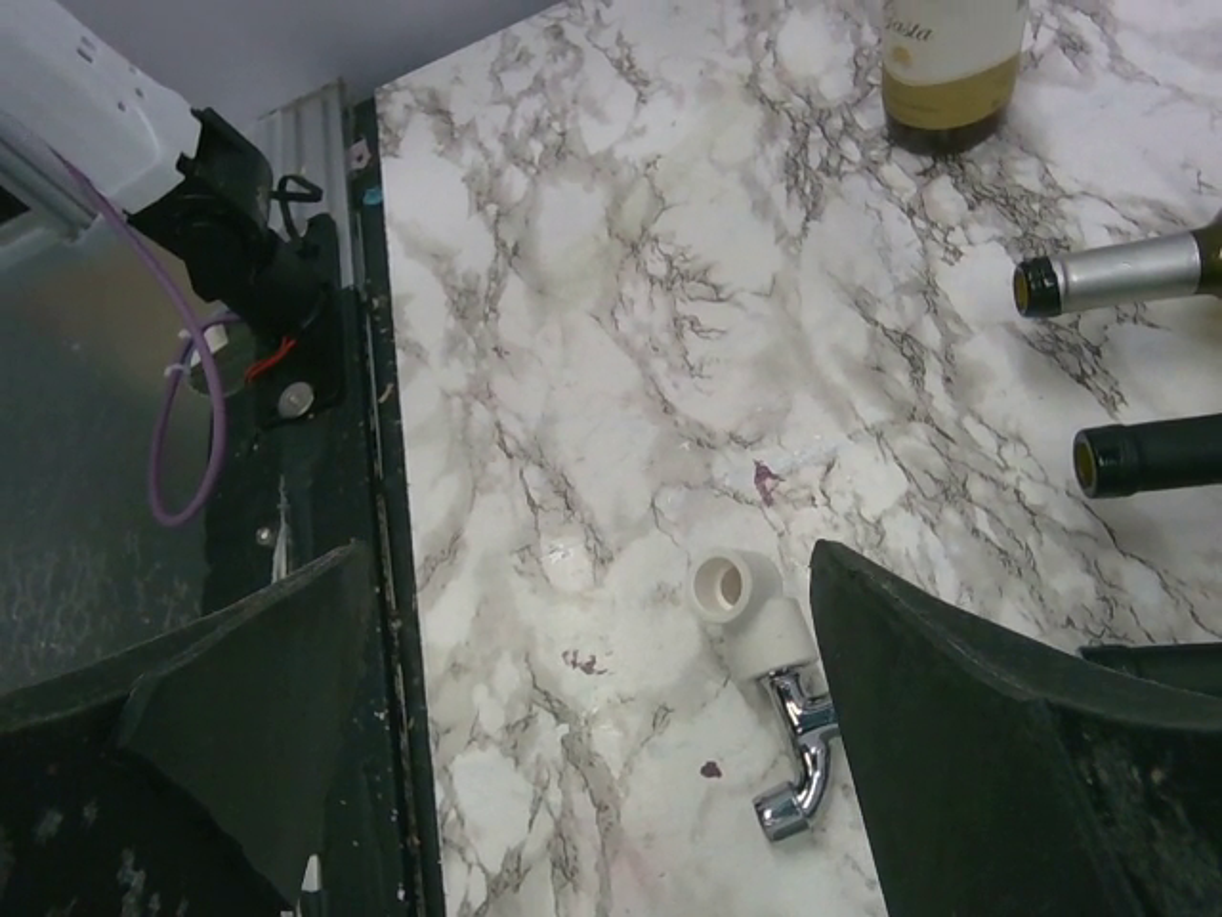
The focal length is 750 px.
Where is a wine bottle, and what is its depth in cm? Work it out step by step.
Position in the image: (948, 48)
Endpoints: (883, 77), (1016, 77)
Size in pixels = 1016 − 883 = 133 px
Actual size ≈ 7.3 cm
Depth = focal length × actual size / size in pixels = 750 × 7.3 / 133 = 41.2 cm
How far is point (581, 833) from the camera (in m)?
0.347
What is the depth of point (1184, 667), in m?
0.264
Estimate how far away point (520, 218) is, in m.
0.553
